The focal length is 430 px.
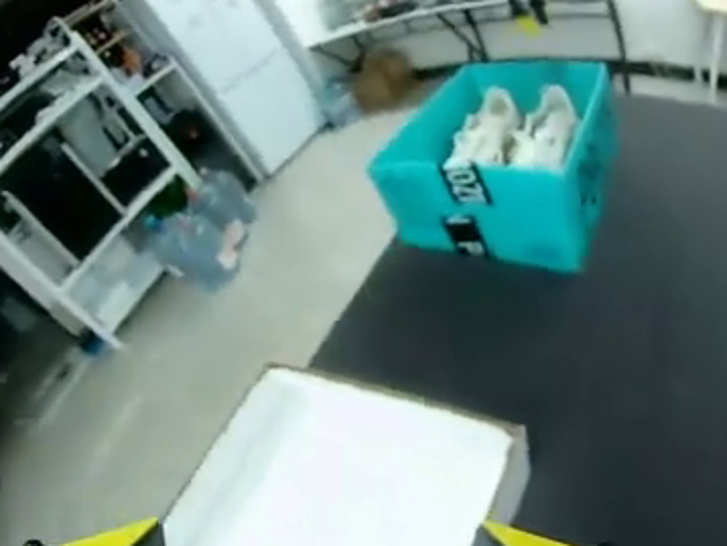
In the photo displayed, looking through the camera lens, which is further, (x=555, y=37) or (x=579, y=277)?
(x=555, y=37)

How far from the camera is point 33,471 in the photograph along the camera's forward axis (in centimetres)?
187.7

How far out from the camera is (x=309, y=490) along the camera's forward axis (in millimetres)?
436

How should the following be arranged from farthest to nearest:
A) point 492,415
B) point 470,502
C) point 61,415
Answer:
point 61,415 → point 492,415 → point 470,502

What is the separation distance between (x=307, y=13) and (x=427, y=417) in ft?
11.966

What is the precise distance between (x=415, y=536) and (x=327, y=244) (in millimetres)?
1912

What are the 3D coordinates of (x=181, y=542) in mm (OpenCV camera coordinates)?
(-194, 282, 361)

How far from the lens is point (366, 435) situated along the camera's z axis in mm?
464

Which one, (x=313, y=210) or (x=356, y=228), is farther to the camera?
(x=313, y=210)

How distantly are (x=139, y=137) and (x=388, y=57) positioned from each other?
6.727 ft

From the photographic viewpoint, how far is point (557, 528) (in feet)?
1.027

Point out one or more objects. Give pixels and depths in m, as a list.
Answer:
- teal shoebox (506, 171): 0.473 m

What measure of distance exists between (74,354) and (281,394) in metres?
3.005

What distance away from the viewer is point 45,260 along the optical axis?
6.951 ft

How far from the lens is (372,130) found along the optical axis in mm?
3106

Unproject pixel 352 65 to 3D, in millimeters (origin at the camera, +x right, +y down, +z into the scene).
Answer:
(-58, -1818, 3428)

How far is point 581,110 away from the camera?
2.354ft

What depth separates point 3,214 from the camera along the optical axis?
1.861 m
